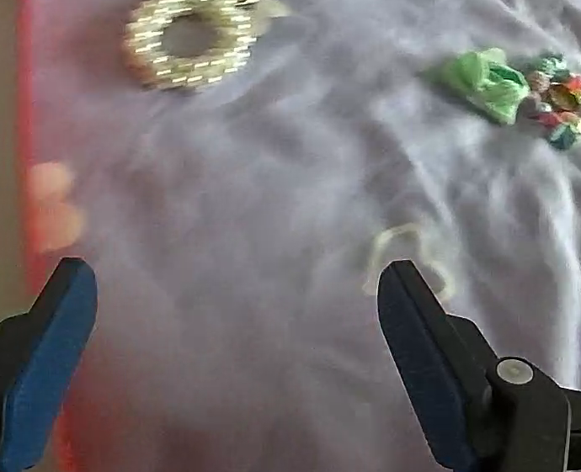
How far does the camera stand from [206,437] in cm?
15.6

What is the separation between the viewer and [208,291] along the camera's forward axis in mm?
179

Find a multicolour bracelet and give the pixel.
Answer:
(559, 95)

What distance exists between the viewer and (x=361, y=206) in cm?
20.9

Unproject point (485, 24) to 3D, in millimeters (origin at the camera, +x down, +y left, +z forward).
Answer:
(-120, -120, 278)

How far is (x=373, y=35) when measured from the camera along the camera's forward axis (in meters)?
0.250

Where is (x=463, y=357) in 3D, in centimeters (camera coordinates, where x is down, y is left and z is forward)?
(2.2, -3.0, 8.6)

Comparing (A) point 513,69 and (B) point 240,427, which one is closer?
(B) point 240,427

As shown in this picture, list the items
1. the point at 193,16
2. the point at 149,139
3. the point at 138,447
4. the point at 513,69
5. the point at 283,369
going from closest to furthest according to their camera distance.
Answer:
1. the point at 138,447
2. the point at 283,369
3. the point at 149,139
4. the point at 193,16
5. the point at 513,69

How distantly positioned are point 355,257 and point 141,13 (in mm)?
142

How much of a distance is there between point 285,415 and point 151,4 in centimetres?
18.1

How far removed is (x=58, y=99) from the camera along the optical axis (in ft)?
0.638

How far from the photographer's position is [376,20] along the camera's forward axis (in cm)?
25.4

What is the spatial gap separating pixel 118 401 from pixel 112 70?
0.450 feet

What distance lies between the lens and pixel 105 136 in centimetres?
19.4

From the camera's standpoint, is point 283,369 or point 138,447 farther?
point 283,369

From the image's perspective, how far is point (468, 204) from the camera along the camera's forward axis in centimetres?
22.5

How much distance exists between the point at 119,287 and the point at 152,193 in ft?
0.129
